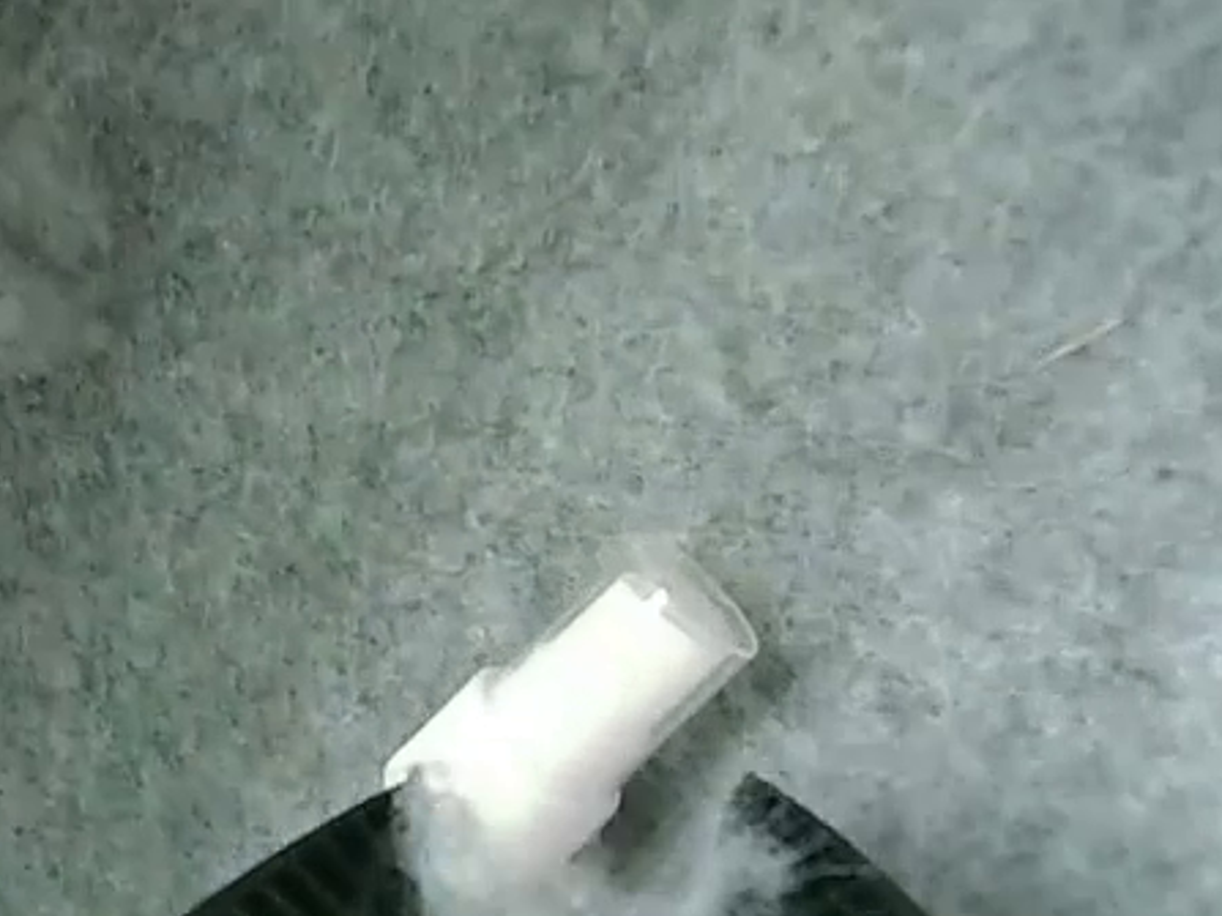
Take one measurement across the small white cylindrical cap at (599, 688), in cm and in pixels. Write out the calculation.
Actual size ~ 3.8 cm
Edges: (474, 814), (710, 578)
Size in pixels = sqrt((710 - 474)**2 + (814 - 578)**2) = 334 px
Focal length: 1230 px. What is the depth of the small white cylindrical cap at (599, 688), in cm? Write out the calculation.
Distance from the camera = focal length * actual size / size in pixels = 1230 * 3.8 / 334 = 14.0 cm
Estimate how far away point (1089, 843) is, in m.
0.13
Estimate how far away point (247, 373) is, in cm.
16.4
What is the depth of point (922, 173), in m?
0.12
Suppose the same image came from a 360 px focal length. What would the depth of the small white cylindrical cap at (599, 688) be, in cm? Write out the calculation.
Distance from the camera = focal length * actual size / size in pixels = 360 * 3.8 / 334 = 4.1 cm
